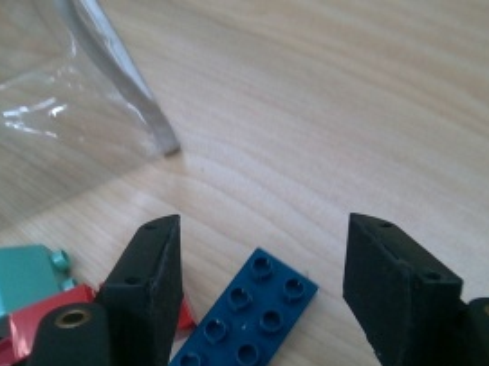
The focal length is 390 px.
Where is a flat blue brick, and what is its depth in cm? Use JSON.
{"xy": [244, 330], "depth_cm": 16.0}
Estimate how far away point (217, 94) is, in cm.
22.4
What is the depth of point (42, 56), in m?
0.252
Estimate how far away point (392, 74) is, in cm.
21.6
